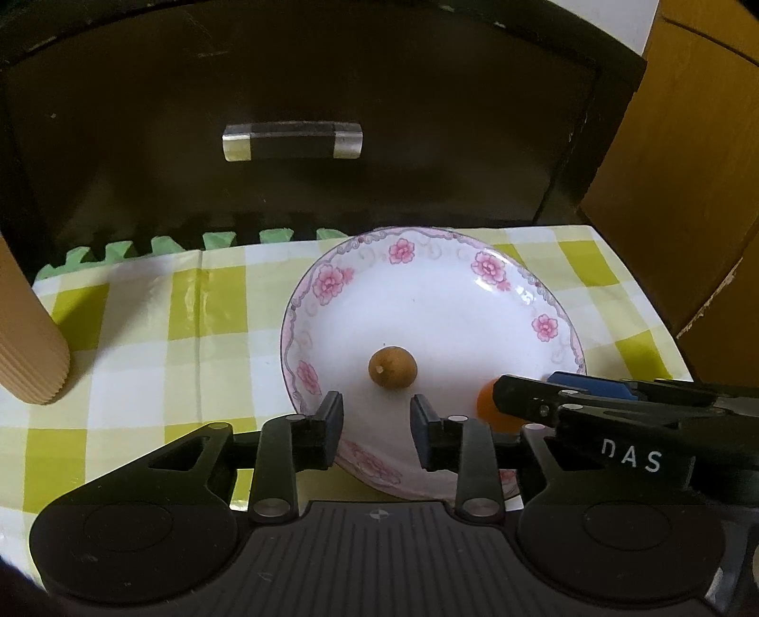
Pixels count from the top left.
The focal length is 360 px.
Question: I'd like to know the distance between the flowered plate at (439, 294) and the small orange at (502, 423). Answer in a sentence.
Answer: They're about 10.1 centimeters apart.

Question: Find the true width of the small tan fruit. Tell me briefly.
Answer: 2.7 centimeters or so.

Question: Farther one, the flowered plate or the small tan fruit? Tell me briefly.
Answer: Farther: the flowered plate

